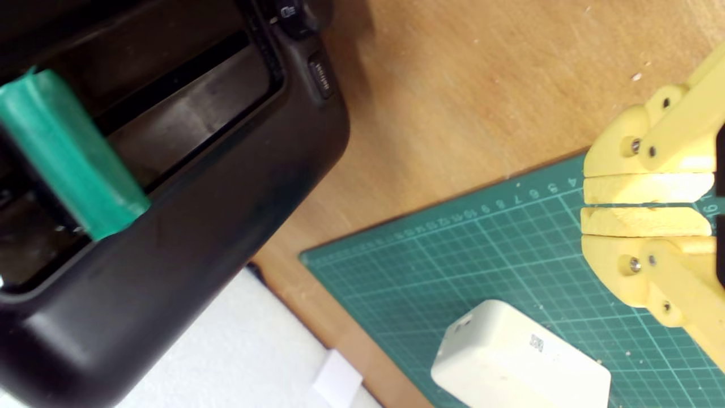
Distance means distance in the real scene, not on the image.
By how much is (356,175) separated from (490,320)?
0.603 feet

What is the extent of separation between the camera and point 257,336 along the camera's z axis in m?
0.618

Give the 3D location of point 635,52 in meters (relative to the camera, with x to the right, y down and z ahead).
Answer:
(0.157, -0.089, 0.233)

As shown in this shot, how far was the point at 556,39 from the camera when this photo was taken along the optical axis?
0.249m

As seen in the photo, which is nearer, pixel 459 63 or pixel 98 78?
pixel 98 78

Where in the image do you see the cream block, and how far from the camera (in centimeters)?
(520,362), 37.1 centimeters

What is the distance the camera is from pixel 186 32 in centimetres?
21.5

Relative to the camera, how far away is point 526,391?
1.207 ft

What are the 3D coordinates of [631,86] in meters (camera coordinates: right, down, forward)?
(0.162, -0.073, 0.244)

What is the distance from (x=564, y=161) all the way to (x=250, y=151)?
0.685ft

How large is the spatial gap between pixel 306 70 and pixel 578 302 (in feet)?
0.954

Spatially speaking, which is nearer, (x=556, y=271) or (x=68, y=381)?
(x=68, y=381)

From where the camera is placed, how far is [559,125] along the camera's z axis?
10.97 inches

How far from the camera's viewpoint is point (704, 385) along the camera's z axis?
1.137 feet

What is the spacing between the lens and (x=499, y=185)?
1.073 ft

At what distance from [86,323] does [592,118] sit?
297 millimetres

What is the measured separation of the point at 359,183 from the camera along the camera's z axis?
407mm

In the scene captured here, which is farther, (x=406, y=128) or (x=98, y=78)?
(x=406, y=128)
